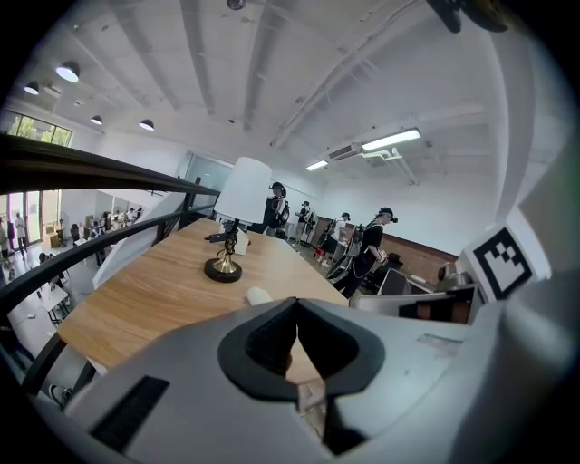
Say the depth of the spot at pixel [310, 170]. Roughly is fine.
approximately 5.3 m
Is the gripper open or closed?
It looks closed or nearly closed.
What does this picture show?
A wide-angle view from a gripper shows a wooden table with a white-shaded lamp on it, in a large white room where several people wearing headgear stand in the background.
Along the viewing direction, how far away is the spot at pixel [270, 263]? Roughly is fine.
approximately 0.7 m
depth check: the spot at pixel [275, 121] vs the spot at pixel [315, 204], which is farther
the spot at pixel [315, 204]
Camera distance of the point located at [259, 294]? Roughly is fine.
approximately 0.4 m
